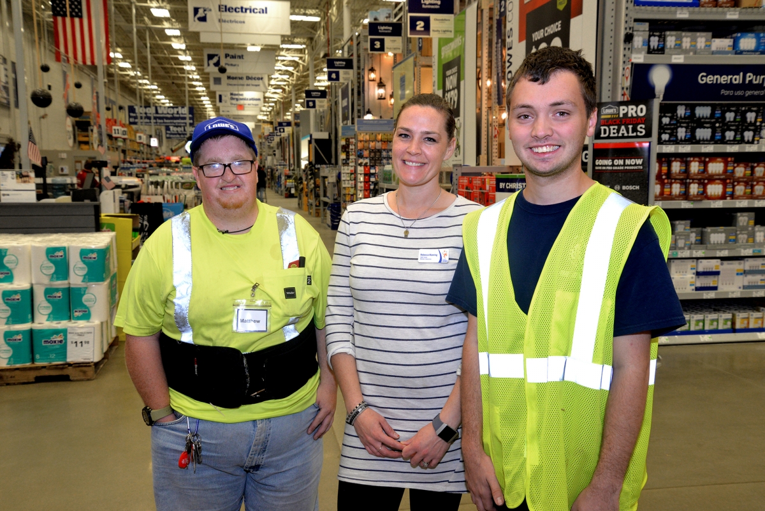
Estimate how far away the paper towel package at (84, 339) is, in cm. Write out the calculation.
Edge pixels: (84, 321), (84, 362)
Physical size ≈ 31.9 cm
Size in the image = 362 - 321 = 41 px
Focal length ≈ 570 px
Distance from the camera = focal length × physical size / size in the image = 570 × 31.9 / 41 = 443.5 cm
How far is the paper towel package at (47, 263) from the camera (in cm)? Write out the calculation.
Edge pixels: (49, 243), (49, 283)
Physical size ≈ 30.3 cm
Size in the image = 283 - 243 = 40 px
Distance from the camera = focal length × physical size / size in the image = 570 × 30.3 / 40 = 431.8 cm
